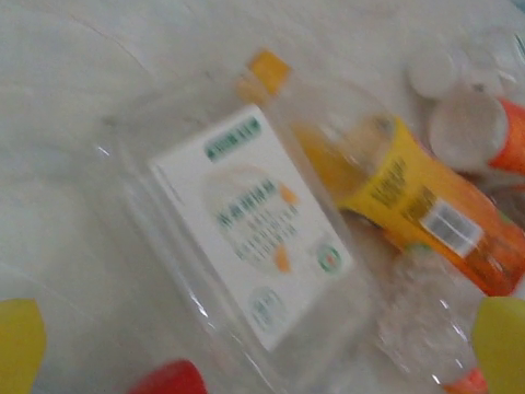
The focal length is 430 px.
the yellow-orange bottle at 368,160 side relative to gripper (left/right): Right.
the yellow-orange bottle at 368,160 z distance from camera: 0.221 m.
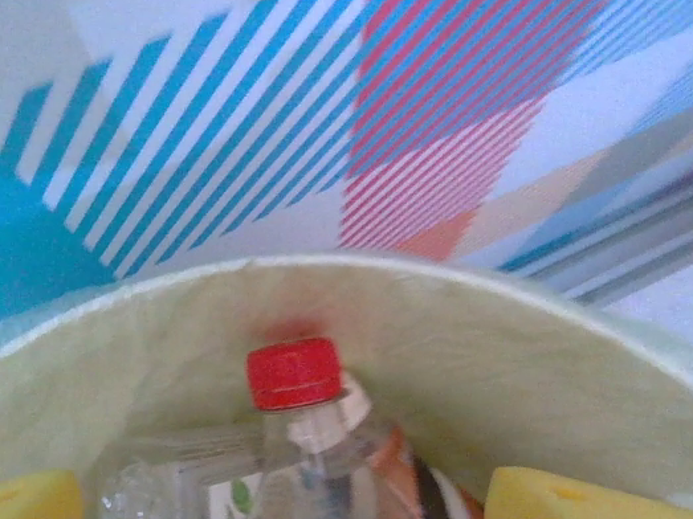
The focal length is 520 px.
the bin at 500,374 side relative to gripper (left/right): Right.
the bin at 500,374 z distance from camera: 0.158 m.
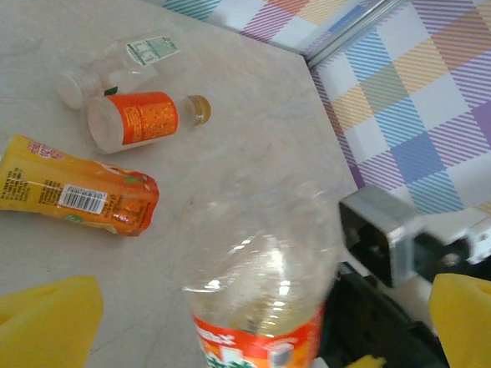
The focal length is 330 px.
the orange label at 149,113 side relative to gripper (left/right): Left.
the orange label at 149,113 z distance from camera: 0.346 m.
